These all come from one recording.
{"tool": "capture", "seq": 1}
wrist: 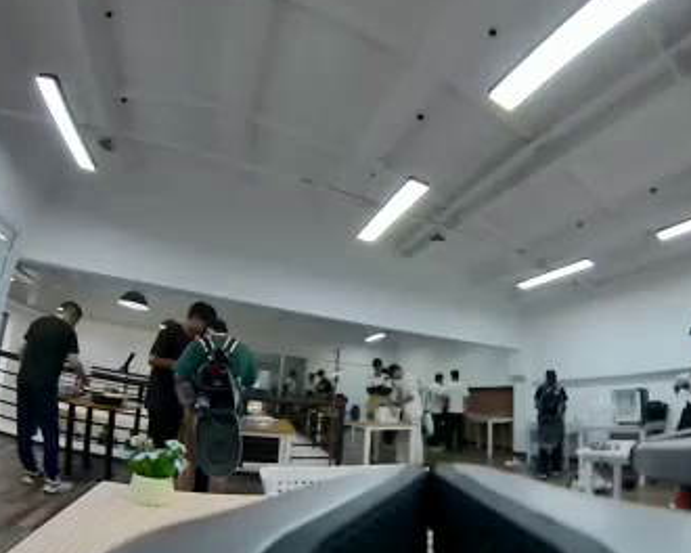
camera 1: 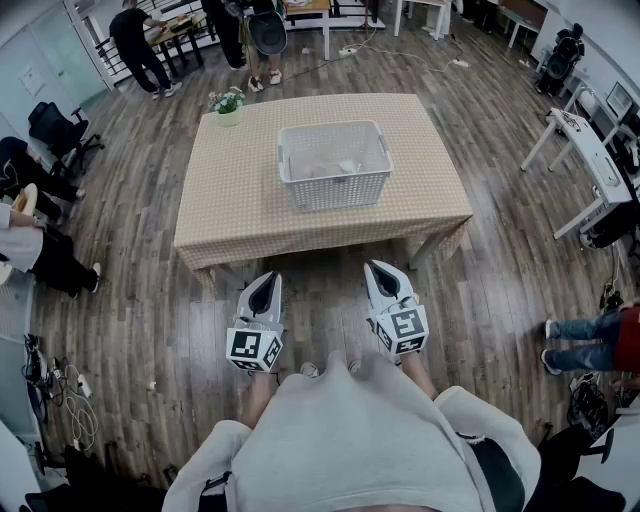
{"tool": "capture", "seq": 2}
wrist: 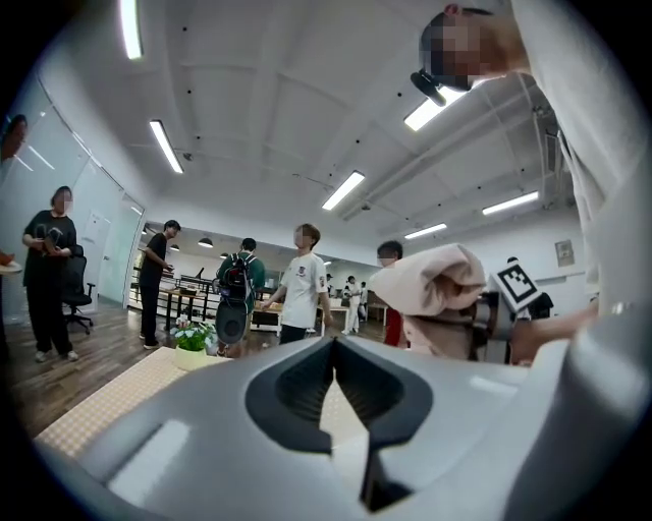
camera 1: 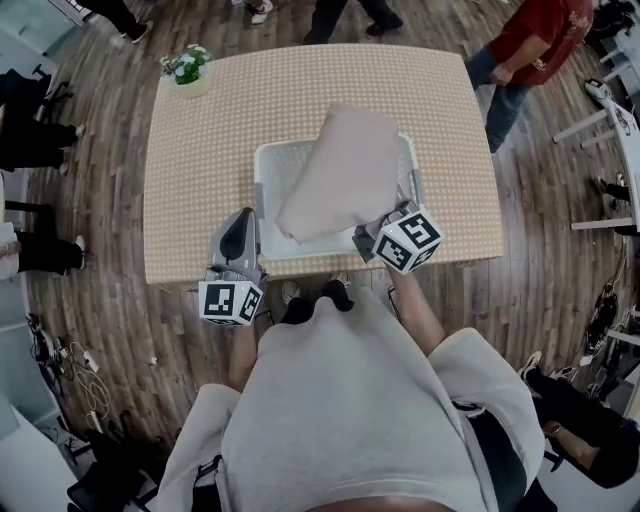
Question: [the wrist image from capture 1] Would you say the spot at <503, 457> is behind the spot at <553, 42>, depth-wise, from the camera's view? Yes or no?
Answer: Yes.

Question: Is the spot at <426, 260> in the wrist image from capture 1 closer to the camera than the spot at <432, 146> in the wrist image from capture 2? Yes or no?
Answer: No.

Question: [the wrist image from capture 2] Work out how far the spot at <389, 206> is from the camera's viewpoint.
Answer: 3.58 m.

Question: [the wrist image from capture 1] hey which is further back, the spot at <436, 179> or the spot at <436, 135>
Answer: The spot at <436, 179>.

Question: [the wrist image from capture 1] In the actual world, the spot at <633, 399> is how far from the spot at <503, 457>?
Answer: 2.41 m.

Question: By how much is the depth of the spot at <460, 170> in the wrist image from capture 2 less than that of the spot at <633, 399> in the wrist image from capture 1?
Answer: 0.54 m.

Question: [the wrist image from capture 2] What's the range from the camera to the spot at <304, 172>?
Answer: 3.04 m.

